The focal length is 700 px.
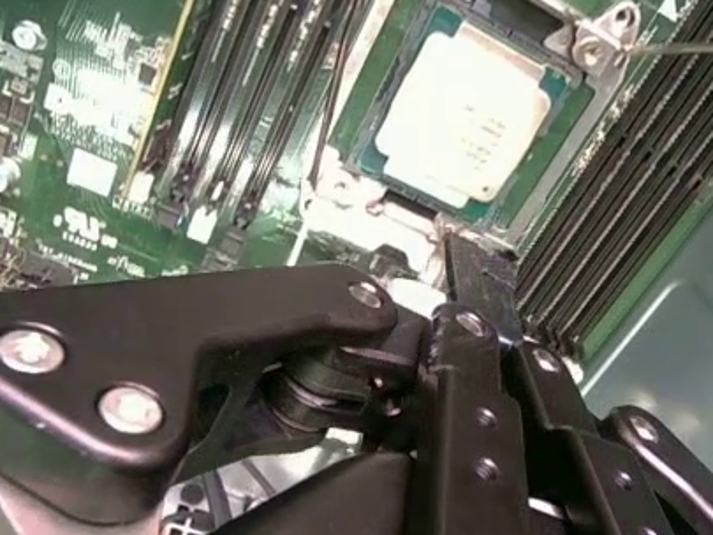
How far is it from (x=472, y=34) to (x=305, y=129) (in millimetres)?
57

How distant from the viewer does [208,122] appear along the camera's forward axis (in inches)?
8.48

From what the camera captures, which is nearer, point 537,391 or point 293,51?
point 537,391

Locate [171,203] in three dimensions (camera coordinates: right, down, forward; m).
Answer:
(-0.054, -0.019, 0.214)

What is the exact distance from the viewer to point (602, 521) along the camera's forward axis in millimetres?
82

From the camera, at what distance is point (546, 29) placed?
20.1cm

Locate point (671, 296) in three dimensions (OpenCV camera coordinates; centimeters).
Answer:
(10.8, 1.0, 23.0)

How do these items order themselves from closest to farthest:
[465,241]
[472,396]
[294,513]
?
[294,513] < [472,396] < [465,241]

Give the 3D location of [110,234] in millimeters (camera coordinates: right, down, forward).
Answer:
(-81, -10, 239)

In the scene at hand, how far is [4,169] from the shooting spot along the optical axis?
0.223m

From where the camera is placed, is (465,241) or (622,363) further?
(622,363)

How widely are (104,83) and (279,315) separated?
0.477 feet

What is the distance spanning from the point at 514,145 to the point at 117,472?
0.170 meters

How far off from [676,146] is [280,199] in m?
0.127

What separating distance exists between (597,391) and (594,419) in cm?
13.7

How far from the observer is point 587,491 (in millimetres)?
88

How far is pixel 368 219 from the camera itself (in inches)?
8.81

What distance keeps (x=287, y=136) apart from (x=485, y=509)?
16.3cm

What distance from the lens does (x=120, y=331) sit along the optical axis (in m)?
0.081

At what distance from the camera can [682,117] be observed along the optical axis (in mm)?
210

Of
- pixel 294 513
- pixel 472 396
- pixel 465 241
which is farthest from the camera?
pixel 465 241

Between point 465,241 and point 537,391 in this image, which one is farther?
point 465,241

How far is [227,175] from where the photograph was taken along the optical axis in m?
0.223
